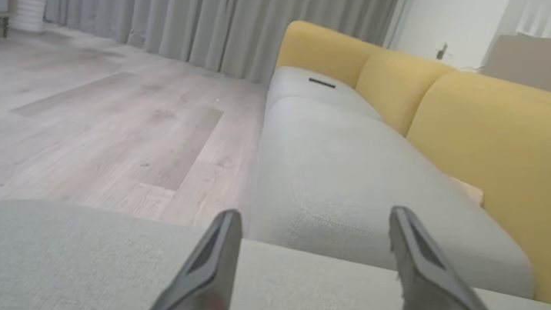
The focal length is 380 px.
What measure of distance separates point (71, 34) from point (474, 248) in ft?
11.86

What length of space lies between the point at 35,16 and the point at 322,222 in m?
3.14

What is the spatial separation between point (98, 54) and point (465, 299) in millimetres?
3311

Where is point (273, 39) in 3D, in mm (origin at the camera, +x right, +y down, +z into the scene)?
(-10, -1093, 3701)

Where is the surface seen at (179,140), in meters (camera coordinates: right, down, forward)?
(-0.430, -0.063, 1.768)

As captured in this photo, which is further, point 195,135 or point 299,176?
point 195,135

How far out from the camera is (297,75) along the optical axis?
7.555 ft

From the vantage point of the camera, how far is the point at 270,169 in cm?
93.7

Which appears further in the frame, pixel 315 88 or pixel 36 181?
pixel 315 88

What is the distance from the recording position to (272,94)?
6.694ft

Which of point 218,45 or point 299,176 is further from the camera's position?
point 218,45

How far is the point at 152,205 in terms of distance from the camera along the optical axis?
46.62 inches

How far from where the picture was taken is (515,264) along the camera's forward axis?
703 mm

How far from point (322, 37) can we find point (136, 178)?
197.1cm

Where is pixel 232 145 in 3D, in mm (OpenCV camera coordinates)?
(-208, -47, 1909)

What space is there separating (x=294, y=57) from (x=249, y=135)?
3.405ft

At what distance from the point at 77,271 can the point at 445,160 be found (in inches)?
48.72

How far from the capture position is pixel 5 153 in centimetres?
124.1

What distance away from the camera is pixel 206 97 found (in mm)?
2692

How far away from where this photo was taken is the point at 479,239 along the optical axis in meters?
0.72

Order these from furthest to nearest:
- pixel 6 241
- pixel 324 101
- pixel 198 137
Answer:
1. pixel 198 137
2. pixel 324 101
3. pixel 6 241

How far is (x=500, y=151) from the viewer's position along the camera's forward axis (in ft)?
3.32

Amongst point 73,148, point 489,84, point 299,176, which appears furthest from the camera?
point 73,148
